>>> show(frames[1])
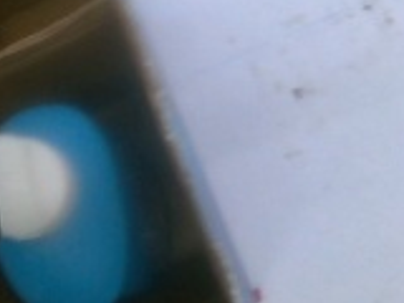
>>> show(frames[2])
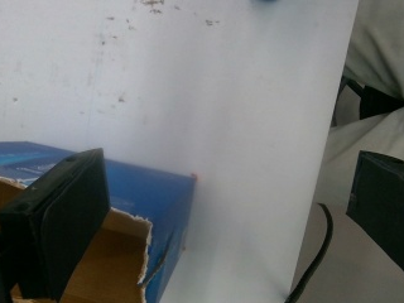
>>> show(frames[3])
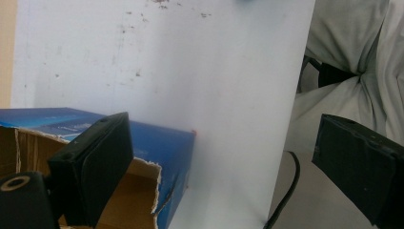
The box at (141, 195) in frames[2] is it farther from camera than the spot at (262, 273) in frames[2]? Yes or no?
No.
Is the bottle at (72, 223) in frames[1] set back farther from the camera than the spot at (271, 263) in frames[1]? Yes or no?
No.
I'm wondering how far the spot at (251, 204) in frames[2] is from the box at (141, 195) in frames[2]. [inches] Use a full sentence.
The segment joining the box at (141, 195) in frames[2] and the spot at (251, 204) in frames[2] has a length of 6.1 in.
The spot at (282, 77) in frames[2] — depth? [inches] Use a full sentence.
The depth at the spot at (282, 77) in frames[2] is 12.7 in.
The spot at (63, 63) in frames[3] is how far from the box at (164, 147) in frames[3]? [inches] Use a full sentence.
The Euclidean distance from the box at (164, 147) in frames[3] to the spot at (63, 63) in frames[3] measures 10.7 in.
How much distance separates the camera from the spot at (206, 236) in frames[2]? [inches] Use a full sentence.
The depth at the spot at (206, 236) in frames[2] is 13.8 in.
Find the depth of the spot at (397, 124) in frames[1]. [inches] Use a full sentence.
Along the camera's viewing axis, the spot at (397, 124) in frames[1] is 14.3 in out.
